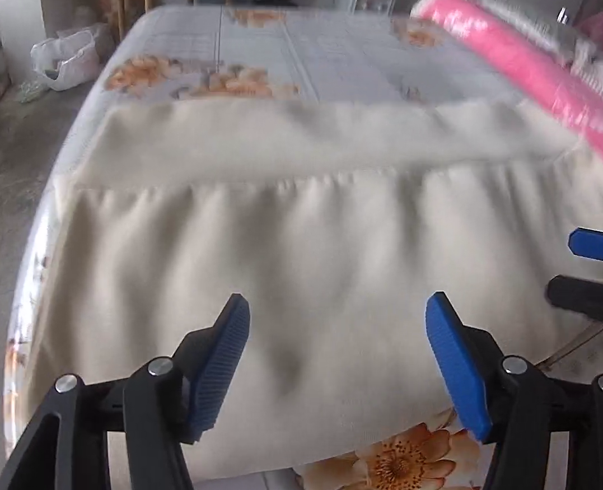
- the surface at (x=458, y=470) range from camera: 5 inches.
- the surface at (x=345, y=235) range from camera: 7 inches.
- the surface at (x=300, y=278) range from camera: 7 inches.
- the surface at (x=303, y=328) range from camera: 6 inches.
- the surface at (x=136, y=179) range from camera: 7 inches.
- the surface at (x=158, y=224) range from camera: 7 inches.
